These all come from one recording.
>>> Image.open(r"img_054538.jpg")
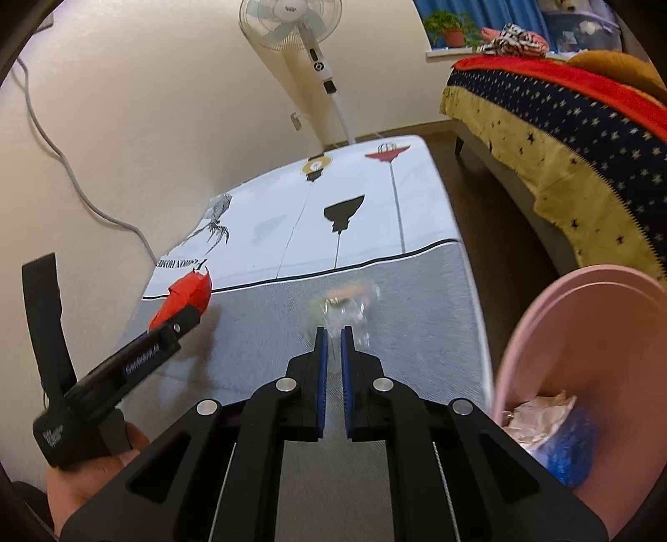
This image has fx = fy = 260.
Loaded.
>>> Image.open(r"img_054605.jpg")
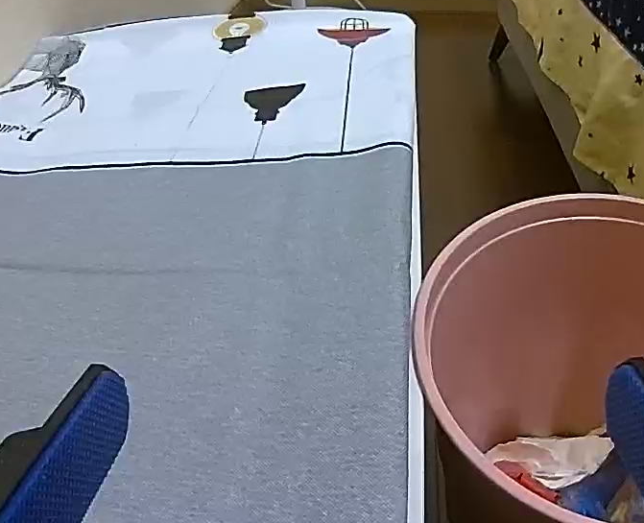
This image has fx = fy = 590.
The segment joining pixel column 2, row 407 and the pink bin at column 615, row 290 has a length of 40.7 cm.
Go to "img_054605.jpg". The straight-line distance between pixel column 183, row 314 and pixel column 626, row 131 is 45.6 cm.
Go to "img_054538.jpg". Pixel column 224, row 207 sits 49.6 cm from the camera.
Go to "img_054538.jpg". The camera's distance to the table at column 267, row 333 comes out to 21.9 cm.
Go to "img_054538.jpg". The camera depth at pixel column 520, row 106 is 30.8 cm.
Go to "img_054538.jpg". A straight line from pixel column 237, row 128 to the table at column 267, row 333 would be 72.1 cm long.
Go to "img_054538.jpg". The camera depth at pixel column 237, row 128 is 66.8 cm.
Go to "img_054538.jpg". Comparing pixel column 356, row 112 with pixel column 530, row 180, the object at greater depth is pixel column 356, row 112.
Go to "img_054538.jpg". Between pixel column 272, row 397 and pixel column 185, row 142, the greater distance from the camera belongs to pixel column 185, row 142.
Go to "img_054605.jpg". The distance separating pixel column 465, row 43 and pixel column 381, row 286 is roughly 132.1 cm.
